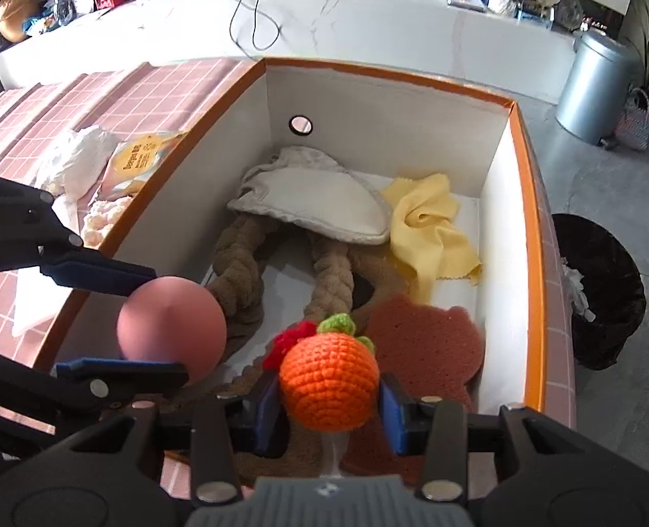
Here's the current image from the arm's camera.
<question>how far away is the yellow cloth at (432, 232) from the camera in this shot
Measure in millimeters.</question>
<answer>304 millimeters.</answer>
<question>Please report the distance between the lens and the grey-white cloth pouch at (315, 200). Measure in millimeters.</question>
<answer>282 millimeters.</answer>
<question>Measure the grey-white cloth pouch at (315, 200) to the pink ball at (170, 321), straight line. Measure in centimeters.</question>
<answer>15.8 centimeters.</answer>
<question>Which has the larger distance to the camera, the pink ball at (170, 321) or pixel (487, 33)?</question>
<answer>Pixel (487, 33).</answer>
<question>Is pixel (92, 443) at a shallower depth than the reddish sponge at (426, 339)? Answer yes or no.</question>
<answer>Yes.</answer>
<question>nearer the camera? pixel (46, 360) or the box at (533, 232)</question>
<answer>Pixel (46, 360).</answer>
